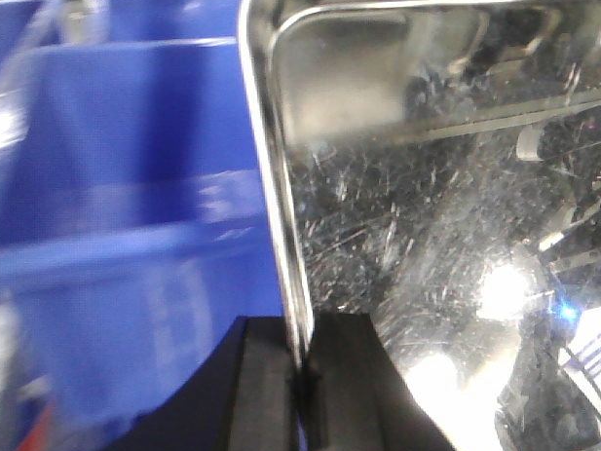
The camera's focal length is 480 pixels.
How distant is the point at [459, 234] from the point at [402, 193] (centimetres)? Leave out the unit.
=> 2.8
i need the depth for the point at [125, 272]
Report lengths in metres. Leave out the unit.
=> 0.263
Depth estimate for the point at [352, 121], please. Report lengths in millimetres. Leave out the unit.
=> 178
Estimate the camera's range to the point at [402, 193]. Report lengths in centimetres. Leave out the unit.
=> 18.4
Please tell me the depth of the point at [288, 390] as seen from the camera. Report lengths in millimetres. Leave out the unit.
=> 91
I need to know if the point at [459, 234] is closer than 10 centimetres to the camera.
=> No
